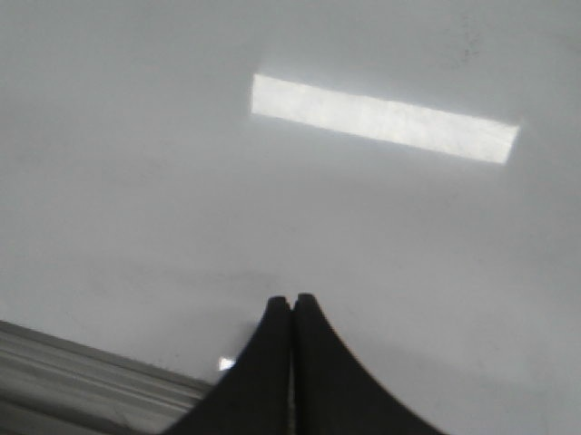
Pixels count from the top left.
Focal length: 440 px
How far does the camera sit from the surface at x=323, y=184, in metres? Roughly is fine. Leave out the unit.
0.16
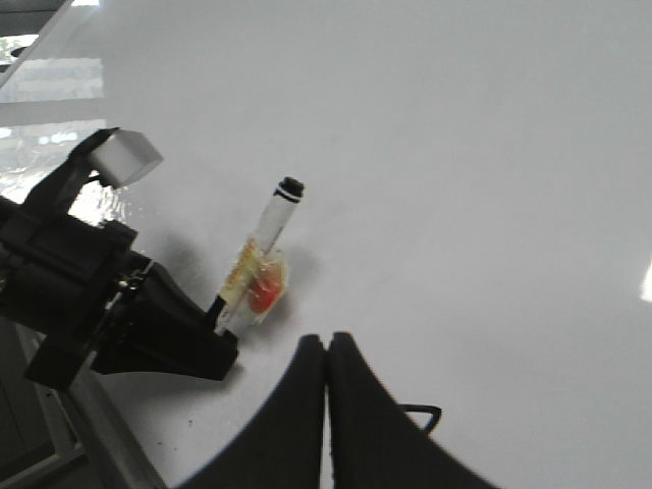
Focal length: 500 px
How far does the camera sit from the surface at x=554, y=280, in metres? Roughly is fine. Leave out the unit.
0.24
